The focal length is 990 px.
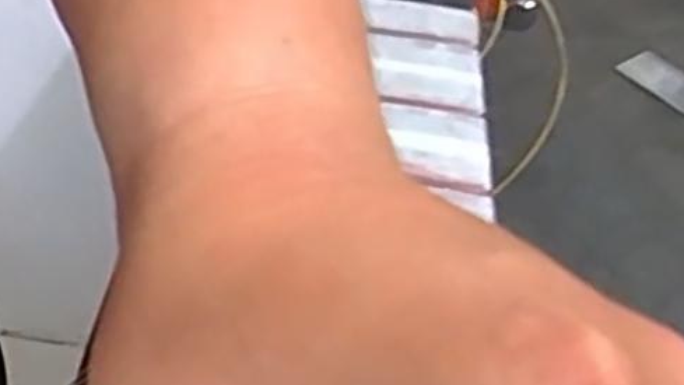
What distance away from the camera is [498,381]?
0.362ft

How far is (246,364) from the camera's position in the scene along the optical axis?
4.82 inches

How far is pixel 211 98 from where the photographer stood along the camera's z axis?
15.9cm

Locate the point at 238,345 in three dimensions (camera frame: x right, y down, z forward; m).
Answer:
(-0.013, 0.019, 0.124)

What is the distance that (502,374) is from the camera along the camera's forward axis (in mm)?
110

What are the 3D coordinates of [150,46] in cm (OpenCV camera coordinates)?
(-3.2, -2.4, 16.5)

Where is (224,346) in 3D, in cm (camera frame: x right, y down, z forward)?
(-1.5, 2.0, 12.5)

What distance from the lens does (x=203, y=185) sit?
14.5cm

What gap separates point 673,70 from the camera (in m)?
0.481

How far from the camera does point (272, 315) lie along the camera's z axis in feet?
0.406

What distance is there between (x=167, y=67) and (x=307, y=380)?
0.067 m

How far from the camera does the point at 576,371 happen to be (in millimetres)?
110

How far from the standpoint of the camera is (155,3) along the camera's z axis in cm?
16.8
